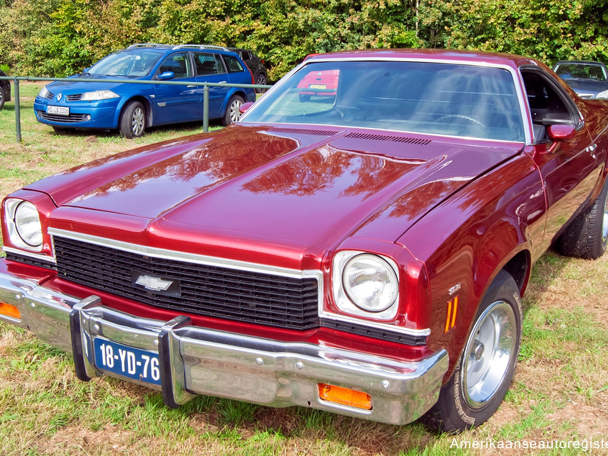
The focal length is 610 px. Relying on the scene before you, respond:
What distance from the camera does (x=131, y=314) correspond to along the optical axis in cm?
244

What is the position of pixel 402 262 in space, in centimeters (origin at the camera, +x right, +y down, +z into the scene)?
(32, 11, 198)

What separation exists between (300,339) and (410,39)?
1907 centimetres

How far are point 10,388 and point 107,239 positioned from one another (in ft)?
3.46

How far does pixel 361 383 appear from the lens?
199cm

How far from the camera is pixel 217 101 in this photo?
1123 centimetres

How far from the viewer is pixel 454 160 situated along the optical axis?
2856 mm

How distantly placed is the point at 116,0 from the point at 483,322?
24.8 meters

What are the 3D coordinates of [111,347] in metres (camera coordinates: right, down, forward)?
(-0.74, 0.46, 2.34)

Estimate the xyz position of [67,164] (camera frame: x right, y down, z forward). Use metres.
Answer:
(-3.07, -0.83, 7.87)

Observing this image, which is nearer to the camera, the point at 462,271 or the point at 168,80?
the point at 462,271

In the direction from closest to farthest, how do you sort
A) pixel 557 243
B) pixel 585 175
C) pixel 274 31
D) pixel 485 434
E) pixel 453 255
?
1. pixel 453 255
2. pixel 485 434
3. pixel 585 175
4. pixel 557 243
5. pixel 274 31

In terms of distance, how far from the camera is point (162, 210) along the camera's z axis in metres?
2.41

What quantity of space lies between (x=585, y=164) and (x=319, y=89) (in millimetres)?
1715

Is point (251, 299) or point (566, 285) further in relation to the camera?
point (566, 285)

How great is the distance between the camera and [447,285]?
209 centimetres

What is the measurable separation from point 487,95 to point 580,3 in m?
16.3

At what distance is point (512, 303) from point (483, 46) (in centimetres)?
1788

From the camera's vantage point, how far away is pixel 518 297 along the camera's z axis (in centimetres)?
274

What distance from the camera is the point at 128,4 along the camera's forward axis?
78.8 feet

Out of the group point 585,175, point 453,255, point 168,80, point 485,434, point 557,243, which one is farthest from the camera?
point 168,80

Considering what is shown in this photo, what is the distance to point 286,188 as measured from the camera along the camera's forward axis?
2.56 metres

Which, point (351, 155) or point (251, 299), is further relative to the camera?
point (351, 155)
